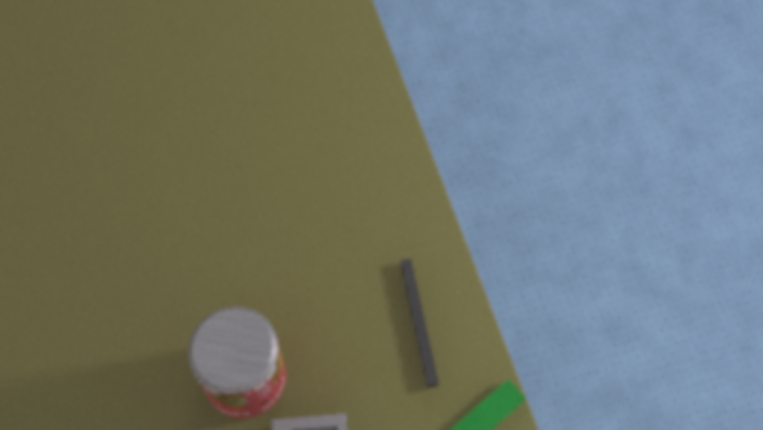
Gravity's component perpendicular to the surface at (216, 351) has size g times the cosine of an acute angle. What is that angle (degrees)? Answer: approx. 0 degrees
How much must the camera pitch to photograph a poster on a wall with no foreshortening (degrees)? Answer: approx. 68 degrees
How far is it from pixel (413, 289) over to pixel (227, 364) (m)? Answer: approx. 0.210 m
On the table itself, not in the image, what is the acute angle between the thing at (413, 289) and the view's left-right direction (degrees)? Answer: approx. 79 degrees
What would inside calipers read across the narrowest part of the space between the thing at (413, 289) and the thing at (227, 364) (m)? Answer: approx. 0.126 m
